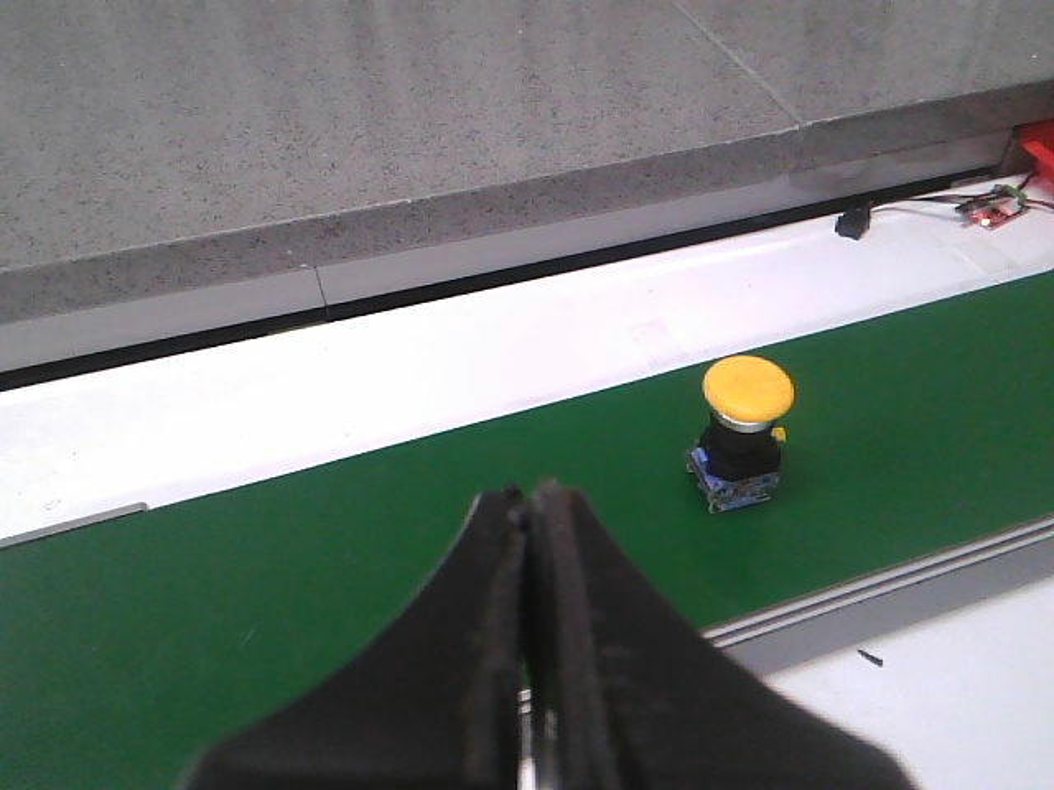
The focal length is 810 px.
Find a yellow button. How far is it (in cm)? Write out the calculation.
Position in the image: (748, 387)
Edges: (704, 389), (792, 389)
Size in the image = 792 - 704 = 88 px
Physical size: about 3.6 cm
Distance = focal length * physical size / size in the image = 810 * 3.6 / 88 = 33.1 cm
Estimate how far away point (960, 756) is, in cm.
37.0
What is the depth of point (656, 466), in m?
0.41
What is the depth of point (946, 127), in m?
0.64
